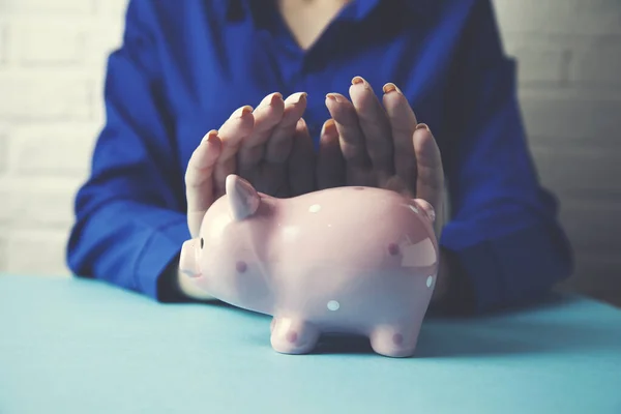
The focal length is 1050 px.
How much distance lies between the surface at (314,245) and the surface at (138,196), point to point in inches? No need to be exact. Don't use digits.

Fourteen inches.

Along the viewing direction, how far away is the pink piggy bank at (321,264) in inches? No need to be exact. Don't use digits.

Twenty-six inches.

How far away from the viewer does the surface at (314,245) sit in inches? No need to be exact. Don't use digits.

Twenty-six inches.

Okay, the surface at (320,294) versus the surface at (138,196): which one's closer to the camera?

The surface at (320,294).

